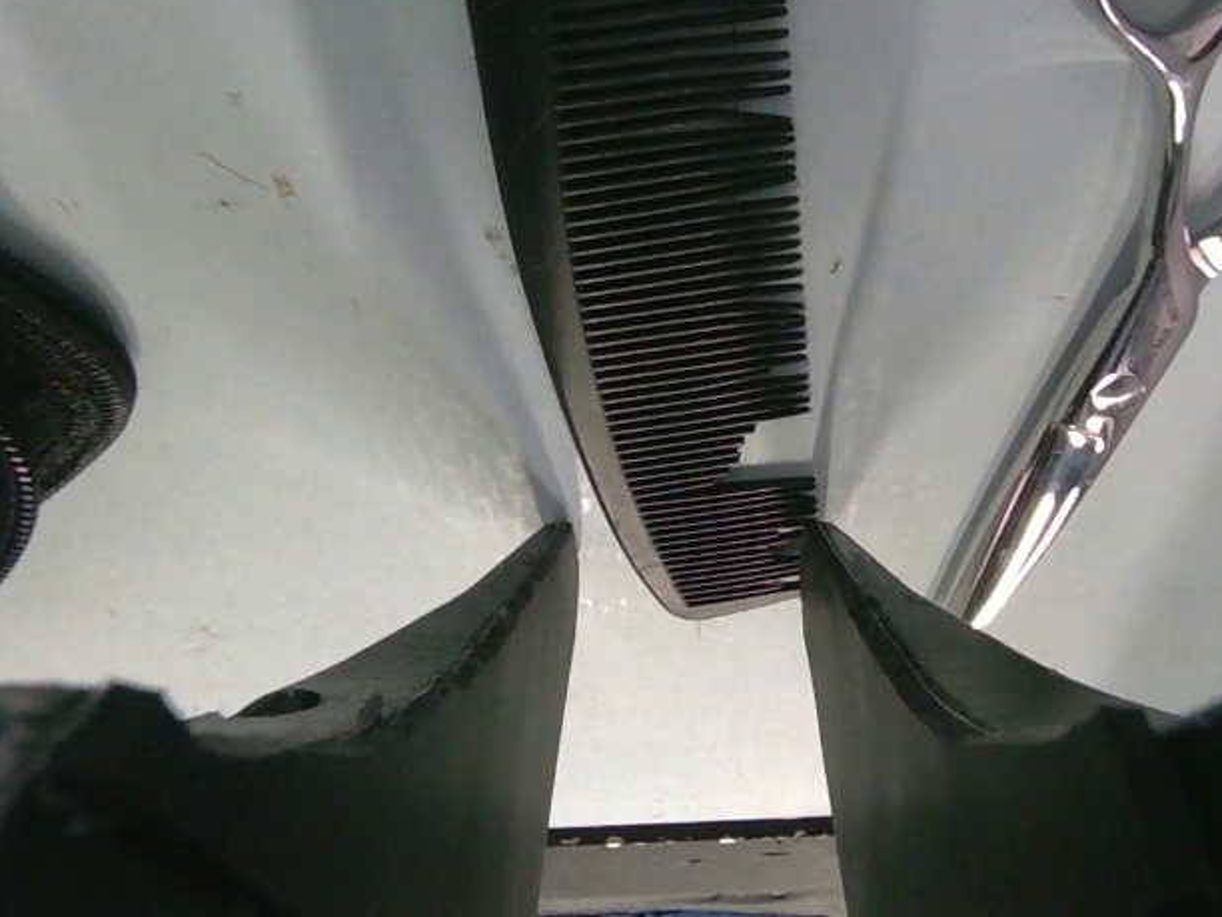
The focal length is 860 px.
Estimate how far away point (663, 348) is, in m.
0.117
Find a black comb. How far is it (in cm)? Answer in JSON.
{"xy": [633, 62], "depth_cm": 9.1}
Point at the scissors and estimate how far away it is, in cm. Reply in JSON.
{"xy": [1117, 352], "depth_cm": 12.5}
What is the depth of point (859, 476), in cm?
14.3
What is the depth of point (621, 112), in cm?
9.5
